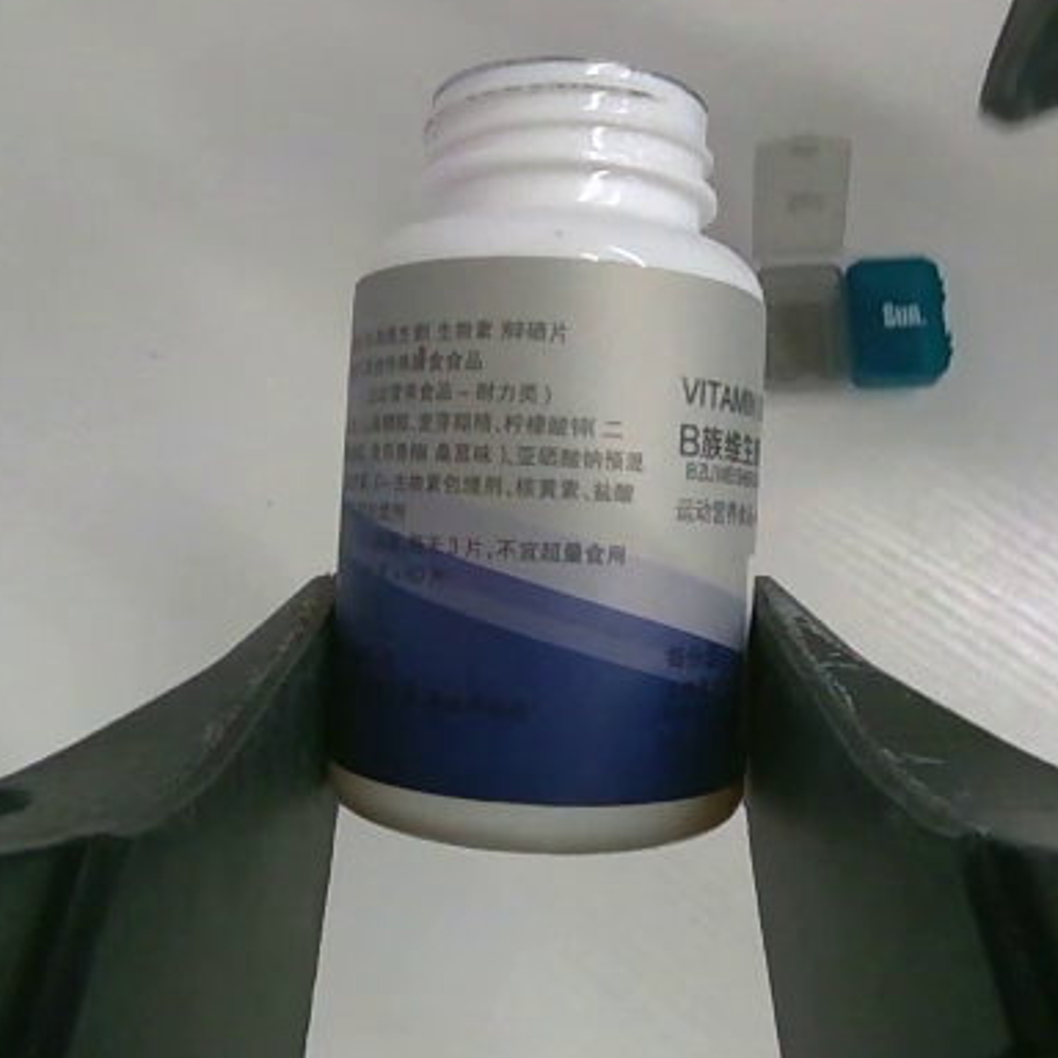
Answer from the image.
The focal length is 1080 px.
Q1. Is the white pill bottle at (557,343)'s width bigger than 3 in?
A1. nope

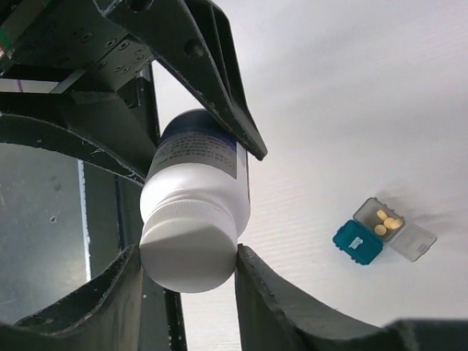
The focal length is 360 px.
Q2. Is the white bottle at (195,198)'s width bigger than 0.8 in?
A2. yep

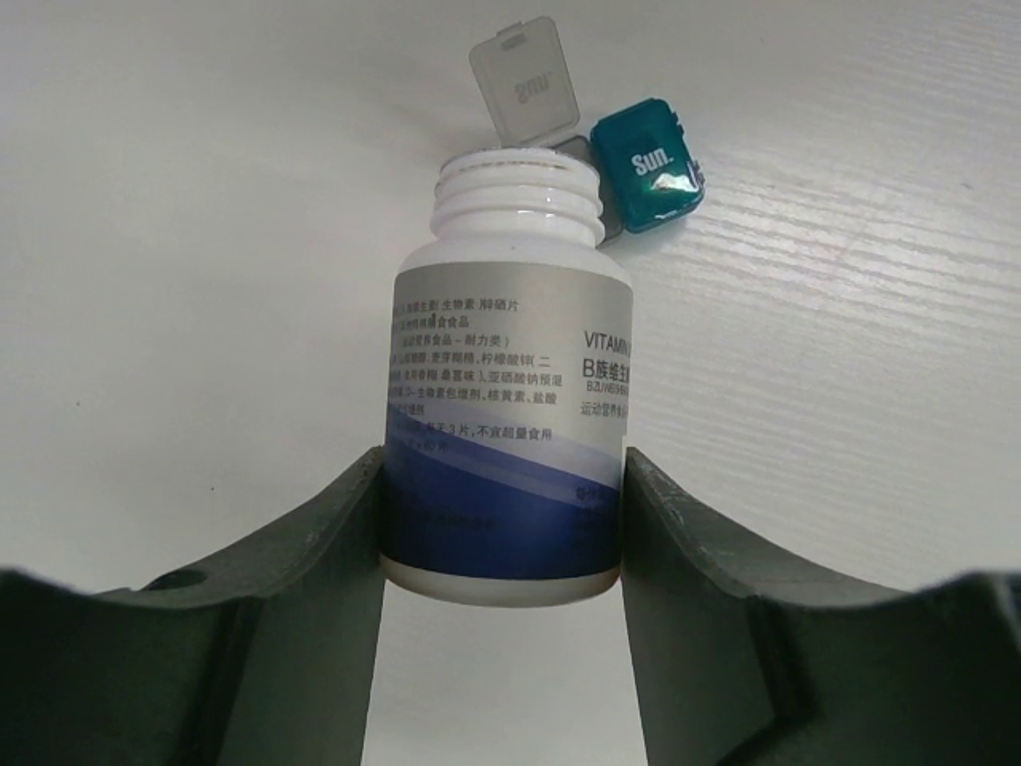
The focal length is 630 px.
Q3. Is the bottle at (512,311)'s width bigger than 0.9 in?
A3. yep

